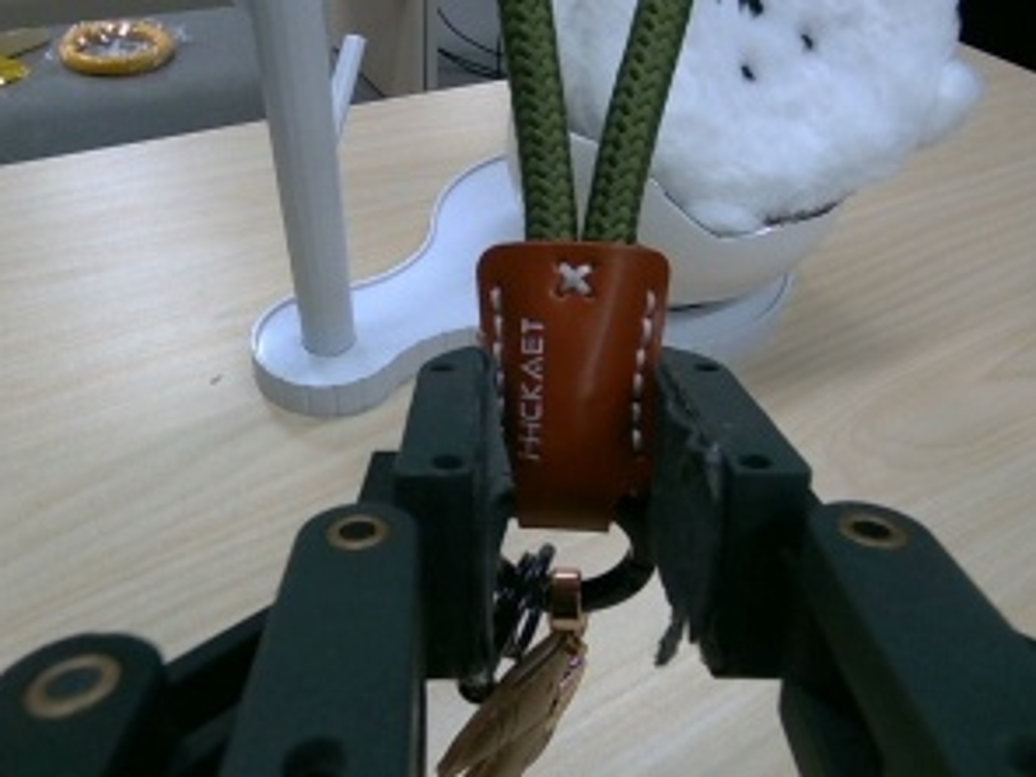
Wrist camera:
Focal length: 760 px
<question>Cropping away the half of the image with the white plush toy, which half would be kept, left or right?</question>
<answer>left</answer>
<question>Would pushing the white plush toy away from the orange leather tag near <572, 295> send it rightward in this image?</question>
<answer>yes</answer>
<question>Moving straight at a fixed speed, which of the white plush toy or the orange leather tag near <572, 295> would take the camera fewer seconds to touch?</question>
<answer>the orange leather tag</answer>
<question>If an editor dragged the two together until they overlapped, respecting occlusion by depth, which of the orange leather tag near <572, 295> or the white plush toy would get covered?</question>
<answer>the white plush toy</answer>
